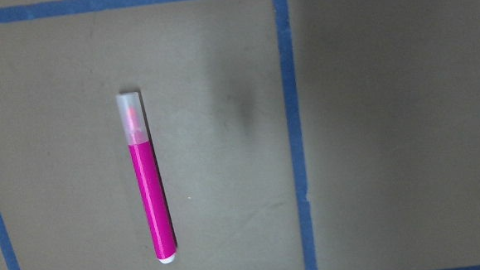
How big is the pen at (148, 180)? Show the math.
Physical span ~ 13.2 cm
Edges: (126, 93), (169, 262)
Span in pixels = sqrt((169 - 126)**2 + (262 - 93)**2) = 174 px
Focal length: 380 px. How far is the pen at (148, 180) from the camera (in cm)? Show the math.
Depth = focal length * physical span / span in pixels = 380 * 13.2 / 174 = 28.8 cm
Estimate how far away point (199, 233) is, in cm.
30.5
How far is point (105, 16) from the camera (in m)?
0.256
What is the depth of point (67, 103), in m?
0.273
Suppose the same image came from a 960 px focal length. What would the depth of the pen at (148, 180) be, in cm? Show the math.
Depth = focal length * physical span / span in pixels = 960 * 13.2 / 174 = 72.8 cm
